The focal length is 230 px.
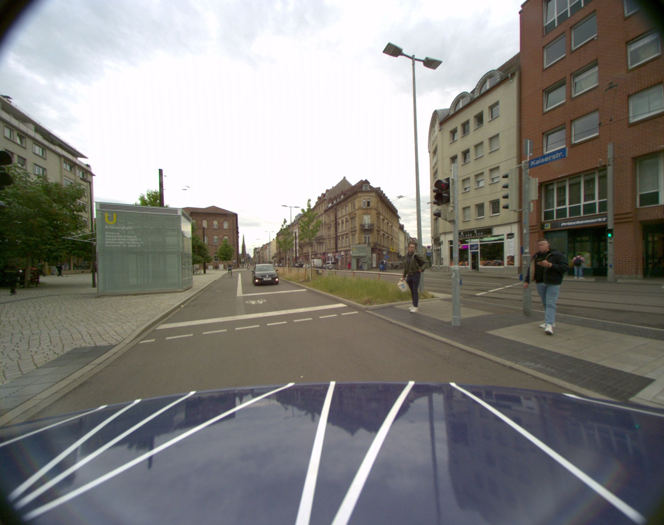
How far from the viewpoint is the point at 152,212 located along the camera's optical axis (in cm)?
1160

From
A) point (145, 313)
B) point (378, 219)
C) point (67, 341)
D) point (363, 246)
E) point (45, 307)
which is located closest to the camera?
point (67, 341)

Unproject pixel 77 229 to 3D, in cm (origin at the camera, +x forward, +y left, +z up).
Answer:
(1786, 1961, 273)

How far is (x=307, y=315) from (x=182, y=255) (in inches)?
363

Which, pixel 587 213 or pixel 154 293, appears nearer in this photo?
pixel 154 293

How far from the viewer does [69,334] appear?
18.7ft

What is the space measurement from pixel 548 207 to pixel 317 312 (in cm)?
2162

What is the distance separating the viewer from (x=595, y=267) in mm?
17014

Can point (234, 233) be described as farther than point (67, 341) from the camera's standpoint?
Yes

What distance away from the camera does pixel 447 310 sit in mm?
7177

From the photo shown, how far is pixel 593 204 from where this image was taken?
1596 cm

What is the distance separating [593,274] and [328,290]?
19709mm

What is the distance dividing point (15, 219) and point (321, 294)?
21958 mm

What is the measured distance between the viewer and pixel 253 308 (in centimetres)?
878

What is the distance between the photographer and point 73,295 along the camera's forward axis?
13.1 metres

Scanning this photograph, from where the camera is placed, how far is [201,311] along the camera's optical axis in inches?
329

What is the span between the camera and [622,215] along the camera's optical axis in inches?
561

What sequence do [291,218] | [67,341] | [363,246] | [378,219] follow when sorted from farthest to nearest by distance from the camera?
[378,219] → [363,246] → [291,218] → [67,341]

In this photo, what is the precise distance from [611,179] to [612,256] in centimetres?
463

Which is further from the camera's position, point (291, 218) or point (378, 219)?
point (378, 219)

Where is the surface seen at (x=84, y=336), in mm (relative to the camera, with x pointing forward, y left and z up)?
(5405, 5760, -1661)

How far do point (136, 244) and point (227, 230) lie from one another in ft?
207

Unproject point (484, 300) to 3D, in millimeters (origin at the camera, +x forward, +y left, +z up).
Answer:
(9000, -5851, -1360)
